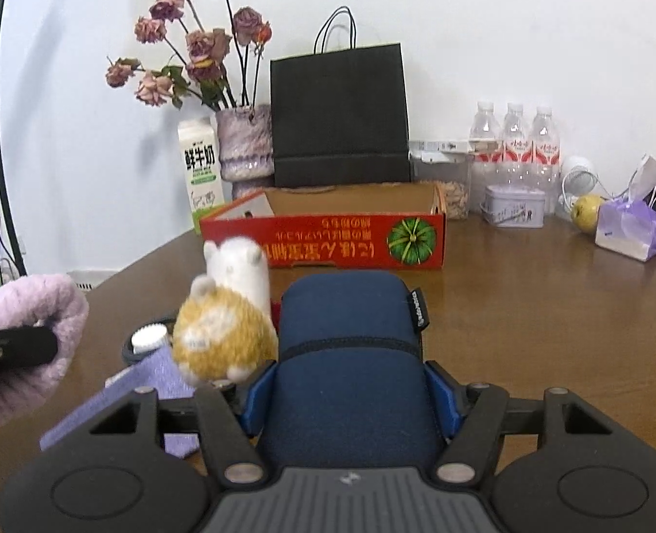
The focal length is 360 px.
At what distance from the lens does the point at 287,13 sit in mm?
643

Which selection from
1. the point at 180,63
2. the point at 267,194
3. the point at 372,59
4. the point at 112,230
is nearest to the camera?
the point at 372,59

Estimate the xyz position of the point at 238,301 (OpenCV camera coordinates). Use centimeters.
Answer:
(-5.1, 1.9, 19.9)

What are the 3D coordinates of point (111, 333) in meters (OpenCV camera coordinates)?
(-0.244, 0.072, 0.346)

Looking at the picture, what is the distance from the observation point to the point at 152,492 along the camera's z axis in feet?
0.149

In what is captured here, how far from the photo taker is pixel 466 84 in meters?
0.618

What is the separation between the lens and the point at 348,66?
1.861 feet

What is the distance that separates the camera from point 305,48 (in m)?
0.668

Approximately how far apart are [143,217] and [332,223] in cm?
74.1

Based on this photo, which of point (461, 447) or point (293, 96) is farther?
point (293, 96)

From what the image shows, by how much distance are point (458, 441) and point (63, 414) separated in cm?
30.7

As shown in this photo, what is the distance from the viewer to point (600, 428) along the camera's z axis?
5.9 centimetres

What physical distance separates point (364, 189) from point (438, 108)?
24.1 cm

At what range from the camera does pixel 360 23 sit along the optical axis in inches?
24.43

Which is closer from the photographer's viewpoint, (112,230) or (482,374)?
(482,374)

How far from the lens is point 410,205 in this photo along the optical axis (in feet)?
2.032

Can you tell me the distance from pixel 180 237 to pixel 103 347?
40.5cm

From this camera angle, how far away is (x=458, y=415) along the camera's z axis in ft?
0.287

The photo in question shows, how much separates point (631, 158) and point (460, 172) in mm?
434

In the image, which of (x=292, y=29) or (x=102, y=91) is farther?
(x=102, y=91)

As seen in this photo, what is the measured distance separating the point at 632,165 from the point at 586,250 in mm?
363

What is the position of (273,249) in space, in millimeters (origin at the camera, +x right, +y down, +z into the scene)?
(-70, -22, 464)

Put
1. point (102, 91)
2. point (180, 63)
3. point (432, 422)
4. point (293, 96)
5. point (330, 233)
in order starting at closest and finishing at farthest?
point (432, 422) < point (330, 233) < point (293, 96) < point (180, 63) < point (102, 91)
